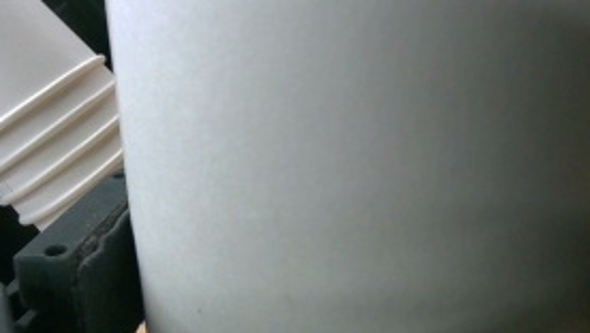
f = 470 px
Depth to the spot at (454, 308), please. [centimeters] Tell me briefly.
From the lens, the spot at (454, 308) is about 5.6 centimeters away.
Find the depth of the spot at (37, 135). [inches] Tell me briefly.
The range from the camera to the spot at (37, 135) is 8.6 inches.
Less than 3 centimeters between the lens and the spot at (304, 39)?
No.
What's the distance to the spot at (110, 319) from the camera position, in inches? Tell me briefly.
In this image, the depth of the spot at (110, 319) is roughly 2.9 inches.
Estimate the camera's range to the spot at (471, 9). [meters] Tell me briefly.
Along the camera's viewing axis, the spot at (471, 9) is 0.044 meters out.
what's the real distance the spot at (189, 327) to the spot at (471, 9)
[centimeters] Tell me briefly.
Going straight from the spot at (189, 327) to the spot at (471, 9) covers 5.4 centimeters.
